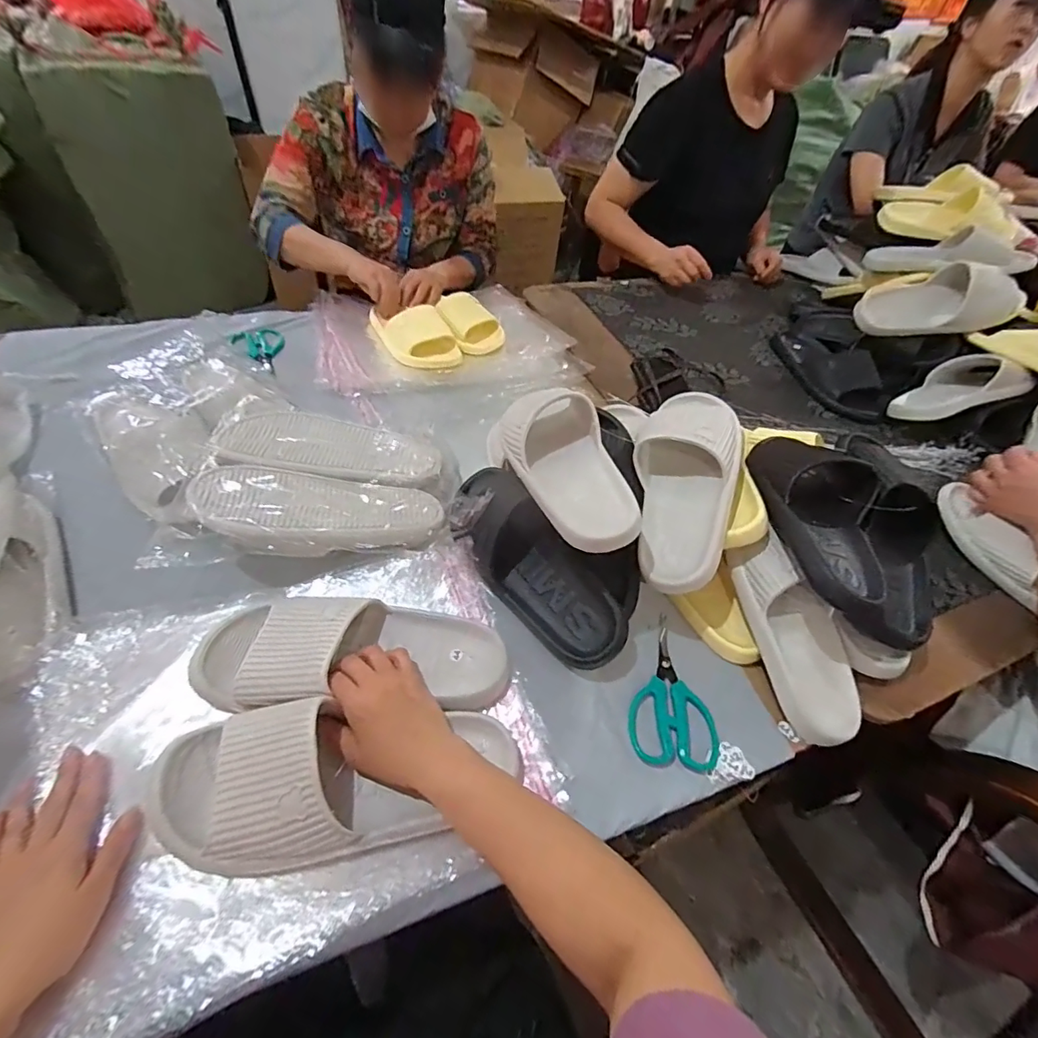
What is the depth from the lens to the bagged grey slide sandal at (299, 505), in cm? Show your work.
Edge pixels: (185, 489), (443, 526)
True size parallel to the image plane: about 29.1 cm
Size in pixels = sqrt((443 - 185)^2 + (526 - 489)^2) = 261 px
Focal length: about 490 px
Depth = focal length * true size / size in pixels = 490 * 29.1 / 261 = 54.6 cm
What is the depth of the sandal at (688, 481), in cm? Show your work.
Edge pixels: (688, 393), (688, 593)
True size parallel to the image plane: about 22.5 cm
Size in pixels = 593 - 393 = 200 px
Depth = focal length * true size / size in pixels = 490 * 22.5 / 200 = 55.1 cm
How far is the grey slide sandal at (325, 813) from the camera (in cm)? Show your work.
Edge pixels: (148, 820), (510, 735)
True size parallel to the image plane: about 30.5 cm
Size in pixels = sqrt((510 - 148)^2 + (820 - 735)^2) = 372 px
Depth = focal length * true size / size in pixels = 490 * 30.5 / 372 = 40.2 cm
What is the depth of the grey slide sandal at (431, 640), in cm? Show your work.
Edge pixels: (190, 659), (508, 657)
True size parallel to the image plane: about 30.6 cm
Size in pixels = sqrt((508 - 190)^2 + (659 - 657)^2) = 318 px
Depth = focal length * true size / size in pixels = 490 * 30.6 / 318 = 47.2 cm
